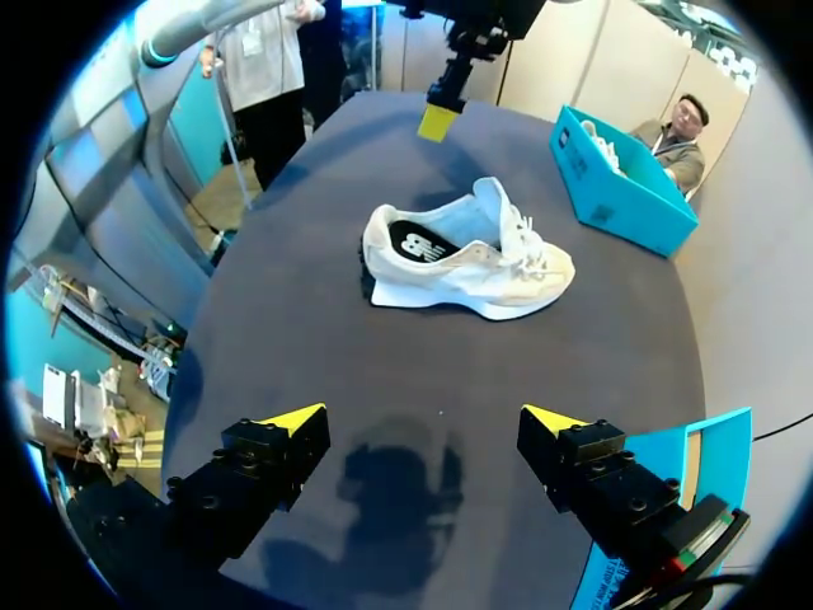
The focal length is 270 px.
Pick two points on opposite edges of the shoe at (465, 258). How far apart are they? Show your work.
Real size ~ 14.3 cm
Edge pixels: (451, 204), (480, 314)
Apparent size = sqrt((480 - 451)**2 + (314 - 204)**2) = 114 px
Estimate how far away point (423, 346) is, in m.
0.326
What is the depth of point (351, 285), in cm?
35.6
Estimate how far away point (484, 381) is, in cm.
31.1
